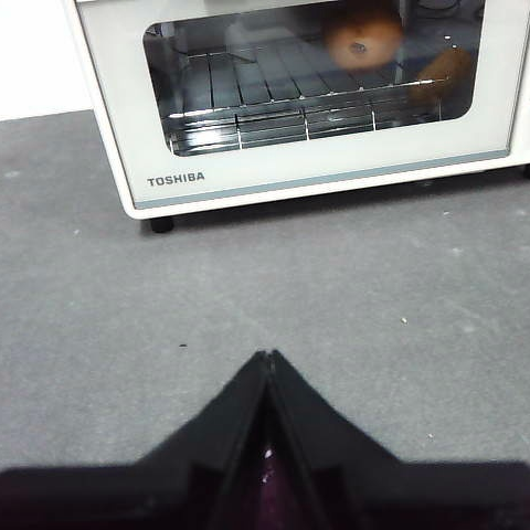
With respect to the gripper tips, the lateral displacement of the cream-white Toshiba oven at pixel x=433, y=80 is 4.6 inches right.
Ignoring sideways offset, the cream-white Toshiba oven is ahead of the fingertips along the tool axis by 10.7 inches.
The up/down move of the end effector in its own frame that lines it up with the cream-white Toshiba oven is 2.7 inches up.
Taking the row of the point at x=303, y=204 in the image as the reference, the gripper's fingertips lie below it.
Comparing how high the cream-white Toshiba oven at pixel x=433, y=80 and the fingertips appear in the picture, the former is higher.
